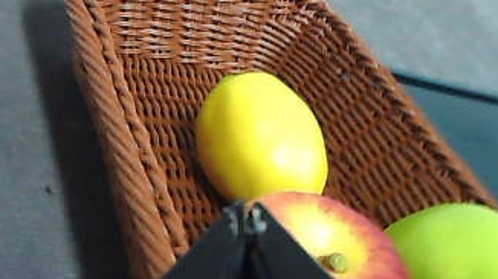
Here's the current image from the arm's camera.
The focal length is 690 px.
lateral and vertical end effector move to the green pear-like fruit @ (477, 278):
Right 3.2 inches, down 3.2 inches.
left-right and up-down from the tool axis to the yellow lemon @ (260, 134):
Right 0.2 inches, down 2.1 inches.
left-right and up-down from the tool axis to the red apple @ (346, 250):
Right 1.3 inches, down 2.5 inches.
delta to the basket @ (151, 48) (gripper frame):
Left 2.2 inches, down 1.9 inches, forward 11.1 inches.
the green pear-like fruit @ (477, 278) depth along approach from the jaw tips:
4.1 inches.
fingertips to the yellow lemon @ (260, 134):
7.0 inches.
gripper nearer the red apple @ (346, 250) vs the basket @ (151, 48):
The red apple.
